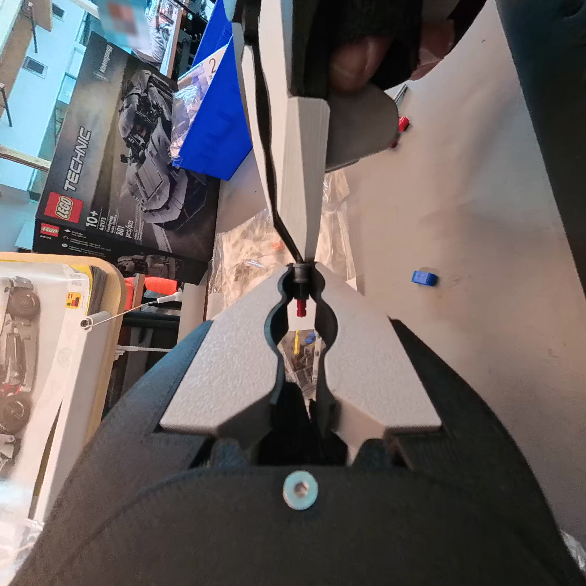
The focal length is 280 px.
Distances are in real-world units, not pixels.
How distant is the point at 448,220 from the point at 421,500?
18.3 centimetres

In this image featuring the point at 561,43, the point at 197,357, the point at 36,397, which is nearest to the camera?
the point at 197,357

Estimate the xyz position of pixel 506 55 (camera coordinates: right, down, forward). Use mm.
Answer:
(136, -152, 176)

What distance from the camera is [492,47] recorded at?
18.4cm

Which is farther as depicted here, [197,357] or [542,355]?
[542,355]

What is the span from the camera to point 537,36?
145 mm

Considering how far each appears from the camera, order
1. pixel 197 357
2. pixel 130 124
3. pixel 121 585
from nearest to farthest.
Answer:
pixel 121 585
pixel 197 357
pixel 130 124

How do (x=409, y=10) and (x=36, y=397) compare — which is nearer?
(x=409, y=10)

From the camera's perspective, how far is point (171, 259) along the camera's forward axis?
1.759ft

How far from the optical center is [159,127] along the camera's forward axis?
561 millimetres

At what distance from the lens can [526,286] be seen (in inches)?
5.73

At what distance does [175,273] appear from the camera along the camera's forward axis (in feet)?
1.850

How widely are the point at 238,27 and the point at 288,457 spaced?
24.1 cm

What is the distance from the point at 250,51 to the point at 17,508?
39.8 centimetres

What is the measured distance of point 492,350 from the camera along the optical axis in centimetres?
15.2

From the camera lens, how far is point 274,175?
12.1cm

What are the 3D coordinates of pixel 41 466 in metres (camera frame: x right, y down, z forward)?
(-0.232, 0.160, 0.267)

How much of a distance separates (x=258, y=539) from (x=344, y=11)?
140 mm

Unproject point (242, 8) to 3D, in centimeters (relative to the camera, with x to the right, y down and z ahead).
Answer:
(-2.2, -12.4, 12.5)

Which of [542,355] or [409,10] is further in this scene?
[542,355]

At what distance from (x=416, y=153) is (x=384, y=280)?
0.102m

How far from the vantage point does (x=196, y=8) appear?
2.521 m

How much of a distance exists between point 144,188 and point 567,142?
0.569 m
